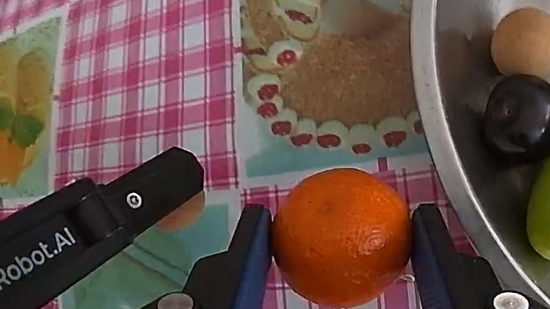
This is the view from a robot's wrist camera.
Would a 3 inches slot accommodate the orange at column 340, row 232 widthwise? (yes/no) Yes
